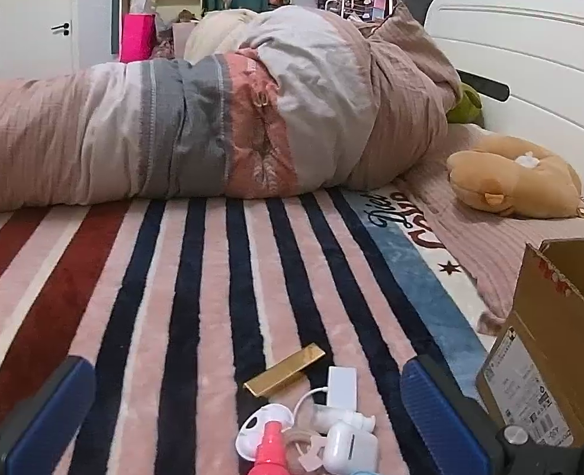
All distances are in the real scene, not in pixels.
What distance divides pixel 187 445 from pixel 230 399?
0.196ft

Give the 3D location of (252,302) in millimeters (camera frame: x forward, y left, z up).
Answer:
(417, 45, -76)

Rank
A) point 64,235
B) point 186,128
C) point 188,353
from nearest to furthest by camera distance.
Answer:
1. point 188,353
2. point 64,235
3. point 186,128

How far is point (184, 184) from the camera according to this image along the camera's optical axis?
59.4 cm

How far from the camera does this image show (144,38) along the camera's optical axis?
2111 mm

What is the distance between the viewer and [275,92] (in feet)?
1.861

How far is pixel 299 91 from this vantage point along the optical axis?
0.552 metres

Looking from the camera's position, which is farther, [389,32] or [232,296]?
[389,32]

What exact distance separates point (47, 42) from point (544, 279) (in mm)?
3406

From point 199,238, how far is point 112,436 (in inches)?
13.07

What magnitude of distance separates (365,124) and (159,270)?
1.332 ft

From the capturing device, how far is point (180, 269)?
18.01 inches

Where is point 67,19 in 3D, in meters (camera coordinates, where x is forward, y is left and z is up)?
(2.163, 1.769, 1.833)

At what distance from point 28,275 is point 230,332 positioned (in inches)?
11.33

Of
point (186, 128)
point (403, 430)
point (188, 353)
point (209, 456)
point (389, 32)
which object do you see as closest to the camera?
point (209, 456)

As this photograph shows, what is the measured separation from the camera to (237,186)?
2.066 ft

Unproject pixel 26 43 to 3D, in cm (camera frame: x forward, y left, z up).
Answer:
(215.1, 218.4, 171.0)

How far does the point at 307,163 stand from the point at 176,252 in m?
0.275

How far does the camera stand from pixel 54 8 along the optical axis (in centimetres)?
207.2

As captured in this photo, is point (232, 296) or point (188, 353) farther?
point (232, 296)

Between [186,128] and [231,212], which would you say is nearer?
[186,128]

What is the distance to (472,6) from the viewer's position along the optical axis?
0.979 metres

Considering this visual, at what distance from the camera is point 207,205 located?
62.7 centimetres
